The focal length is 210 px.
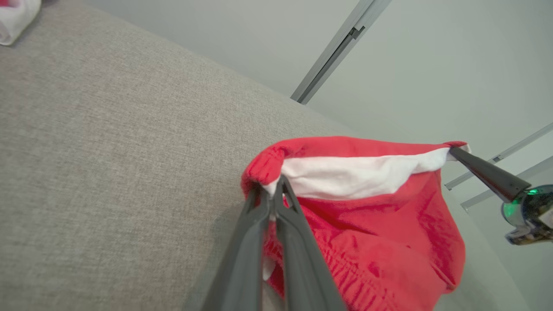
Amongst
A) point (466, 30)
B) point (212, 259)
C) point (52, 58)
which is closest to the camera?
point (212, 259)

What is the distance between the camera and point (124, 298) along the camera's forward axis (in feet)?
0.292

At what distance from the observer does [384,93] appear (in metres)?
0.686

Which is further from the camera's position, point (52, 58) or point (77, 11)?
point (77, 11)

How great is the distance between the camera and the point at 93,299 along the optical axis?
84 millimetres

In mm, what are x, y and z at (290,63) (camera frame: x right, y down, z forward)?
(40, -239, 585)

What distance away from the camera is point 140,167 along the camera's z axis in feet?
0.423

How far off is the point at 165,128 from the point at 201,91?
0.074m

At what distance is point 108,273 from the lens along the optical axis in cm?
9.1

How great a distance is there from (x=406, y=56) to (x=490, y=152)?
0.739m

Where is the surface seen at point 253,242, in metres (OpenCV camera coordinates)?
(-0.007, 0.029, 0.066)

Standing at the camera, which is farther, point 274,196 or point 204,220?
point 204,220

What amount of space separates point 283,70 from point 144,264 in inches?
22.69

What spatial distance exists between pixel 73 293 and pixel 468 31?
34.02 inches

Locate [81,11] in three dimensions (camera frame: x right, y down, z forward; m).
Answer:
(-0.202, -0.145, 0.208)

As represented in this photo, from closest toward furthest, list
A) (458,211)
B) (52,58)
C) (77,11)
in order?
(52,58)
(77,11)
(458,211)

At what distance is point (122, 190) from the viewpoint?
4.54 inches

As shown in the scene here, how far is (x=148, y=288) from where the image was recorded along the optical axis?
0.096 metres

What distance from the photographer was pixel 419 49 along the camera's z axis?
0.587 m

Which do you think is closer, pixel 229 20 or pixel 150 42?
pixel 150 42

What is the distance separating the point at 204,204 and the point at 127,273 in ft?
0.169

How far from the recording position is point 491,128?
828mm

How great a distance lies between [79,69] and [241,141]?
0.133 metres
